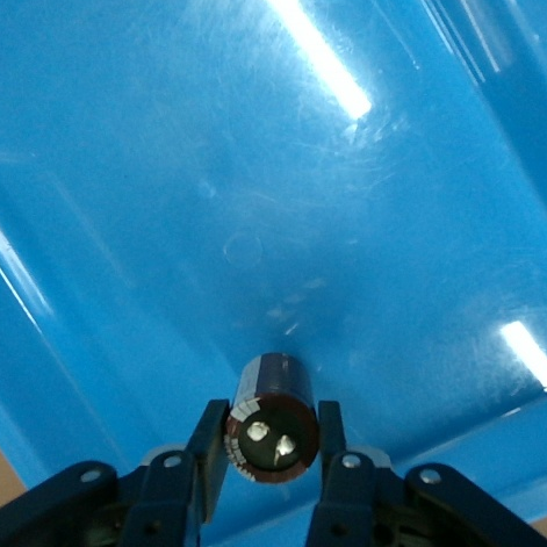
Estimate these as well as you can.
Q: After exchanging the two side halves of this picture, would the left half contain the part of the glossy blue tray at (414, 222)? Return JSON.
A: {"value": "yes"}
Q: A puck slides from the glossy blue tray at (414, 222) horizontally toward the right border of the image. Will it go over the image's central vertical line? Return JSON.
A: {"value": "no"}
